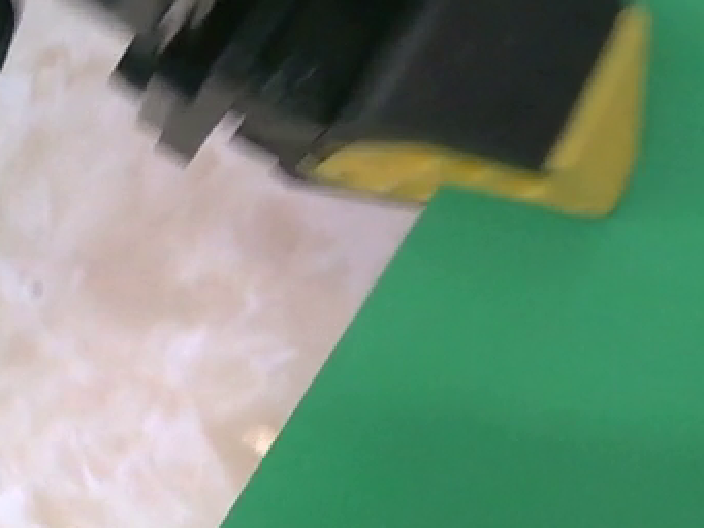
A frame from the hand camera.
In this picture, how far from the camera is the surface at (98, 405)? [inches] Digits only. 9.4
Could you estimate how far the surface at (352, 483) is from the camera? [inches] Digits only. 5.8
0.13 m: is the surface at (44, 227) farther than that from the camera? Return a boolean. true
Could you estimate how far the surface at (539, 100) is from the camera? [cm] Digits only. 13.5
